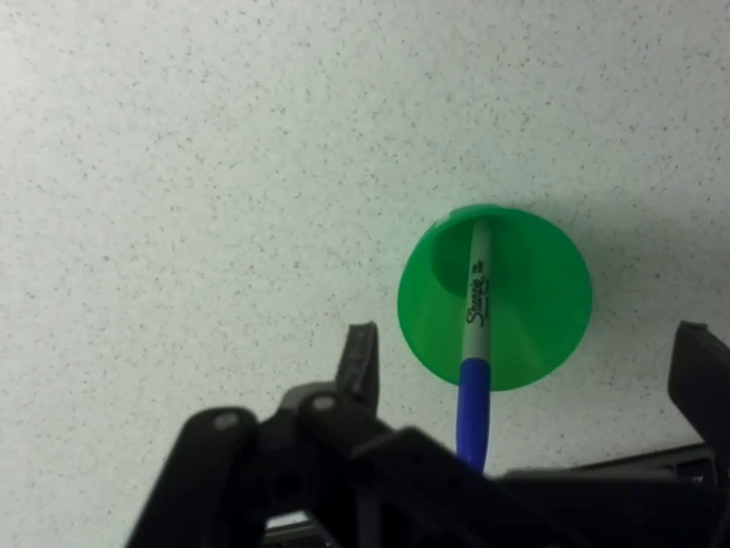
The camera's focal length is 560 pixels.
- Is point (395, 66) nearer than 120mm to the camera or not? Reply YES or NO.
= NO
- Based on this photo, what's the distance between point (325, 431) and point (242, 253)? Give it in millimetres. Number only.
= 210
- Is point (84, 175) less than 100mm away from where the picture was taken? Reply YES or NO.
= NO
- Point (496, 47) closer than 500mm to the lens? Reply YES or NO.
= YES
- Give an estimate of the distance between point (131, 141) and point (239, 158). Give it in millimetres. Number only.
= 54
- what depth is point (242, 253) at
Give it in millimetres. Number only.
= 305
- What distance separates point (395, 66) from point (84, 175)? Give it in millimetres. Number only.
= 168
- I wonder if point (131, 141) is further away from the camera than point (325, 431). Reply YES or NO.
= YES
